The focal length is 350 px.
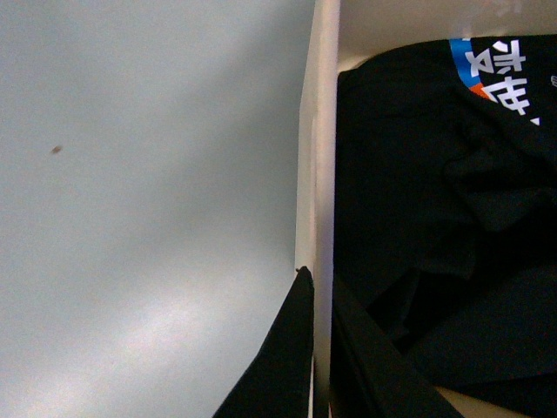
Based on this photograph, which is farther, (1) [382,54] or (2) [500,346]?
(1) [382,54]

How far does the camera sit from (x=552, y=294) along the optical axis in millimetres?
193

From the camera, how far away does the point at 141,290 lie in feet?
0.979

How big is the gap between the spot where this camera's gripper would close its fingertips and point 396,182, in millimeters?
149

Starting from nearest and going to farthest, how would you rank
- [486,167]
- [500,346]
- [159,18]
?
[500,346] < [486,167] < [159,18]

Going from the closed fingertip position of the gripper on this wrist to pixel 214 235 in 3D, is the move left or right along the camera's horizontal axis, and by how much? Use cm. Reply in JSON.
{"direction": "left", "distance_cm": 6.3}

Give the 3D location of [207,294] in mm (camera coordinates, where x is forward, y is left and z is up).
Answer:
(299, 60, -69)

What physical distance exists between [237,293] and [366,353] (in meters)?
0.241

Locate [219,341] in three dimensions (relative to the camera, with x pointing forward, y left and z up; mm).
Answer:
(304, 51, -111)

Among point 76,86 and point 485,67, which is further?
point 76,86

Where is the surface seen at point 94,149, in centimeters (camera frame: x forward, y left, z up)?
(28.5, 15.1, 5.4)

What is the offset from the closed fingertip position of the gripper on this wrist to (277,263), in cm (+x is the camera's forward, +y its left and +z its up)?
(19.4, 1.1, -2.3)

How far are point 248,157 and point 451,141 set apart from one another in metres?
0.150

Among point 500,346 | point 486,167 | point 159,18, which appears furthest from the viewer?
point 159,18

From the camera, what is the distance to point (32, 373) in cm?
30.4

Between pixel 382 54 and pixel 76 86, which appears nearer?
pixel 382 54

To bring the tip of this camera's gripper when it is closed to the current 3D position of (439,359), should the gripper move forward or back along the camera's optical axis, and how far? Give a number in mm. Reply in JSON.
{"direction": "forward", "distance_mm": 105}

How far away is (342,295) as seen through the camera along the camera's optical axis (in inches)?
3.24

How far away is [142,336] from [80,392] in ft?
0.252

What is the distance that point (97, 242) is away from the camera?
11.58 inches

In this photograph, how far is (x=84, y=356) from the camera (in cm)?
30.4

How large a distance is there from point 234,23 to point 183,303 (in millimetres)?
235

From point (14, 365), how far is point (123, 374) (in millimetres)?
96

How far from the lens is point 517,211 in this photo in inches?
8.77

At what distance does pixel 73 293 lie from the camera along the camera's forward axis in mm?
299

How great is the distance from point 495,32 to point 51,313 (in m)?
0.399

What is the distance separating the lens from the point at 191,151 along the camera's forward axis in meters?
0.285
